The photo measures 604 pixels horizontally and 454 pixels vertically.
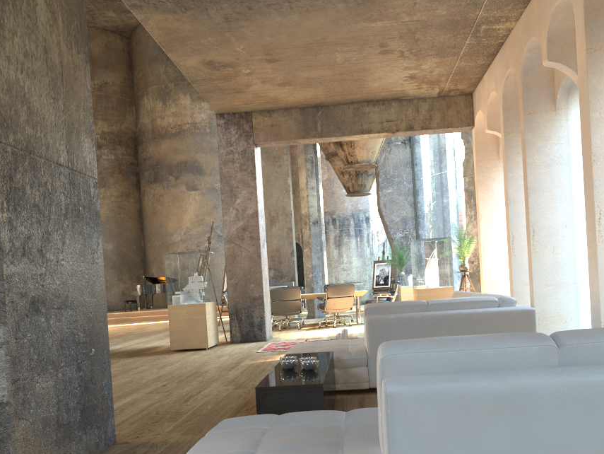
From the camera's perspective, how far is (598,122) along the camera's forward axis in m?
5.40

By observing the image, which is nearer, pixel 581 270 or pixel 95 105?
pixel 95 105

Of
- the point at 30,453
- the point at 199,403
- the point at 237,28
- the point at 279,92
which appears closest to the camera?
the point at 30,453

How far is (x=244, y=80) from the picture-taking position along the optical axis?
29.9 ft

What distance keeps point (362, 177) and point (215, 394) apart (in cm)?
1468

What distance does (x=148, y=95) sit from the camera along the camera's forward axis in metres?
25.4

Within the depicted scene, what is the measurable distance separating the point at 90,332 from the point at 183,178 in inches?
840

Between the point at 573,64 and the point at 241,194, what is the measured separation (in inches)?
224

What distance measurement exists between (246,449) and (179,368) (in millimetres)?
5625

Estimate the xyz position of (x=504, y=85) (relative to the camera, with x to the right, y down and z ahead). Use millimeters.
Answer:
(2672, -1848, 8369)

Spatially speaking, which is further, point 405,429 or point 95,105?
point 95,105

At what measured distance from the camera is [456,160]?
127 feet

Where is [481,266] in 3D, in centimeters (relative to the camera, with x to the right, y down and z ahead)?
(298, 65, 1021)

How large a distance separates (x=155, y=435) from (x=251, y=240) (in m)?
6.68

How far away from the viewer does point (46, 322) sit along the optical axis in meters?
3.12

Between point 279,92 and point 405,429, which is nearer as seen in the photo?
point 405,429

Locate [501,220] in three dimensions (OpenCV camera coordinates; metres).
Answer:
(3.30, -0.10, 10.21)

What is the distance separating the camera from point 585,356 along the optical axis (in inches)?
68.5

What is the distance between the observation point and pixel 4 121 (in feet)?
9.68

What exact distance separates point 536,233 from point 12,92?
598cm

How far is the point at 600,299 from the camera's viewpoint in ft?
17.3

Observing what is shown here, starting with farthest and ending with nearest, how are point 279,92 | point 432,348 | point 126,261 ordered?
1. point 126,261
2. point 279,92
3. point 432,348

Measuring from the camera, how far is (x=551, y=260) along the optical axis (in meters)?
7.27
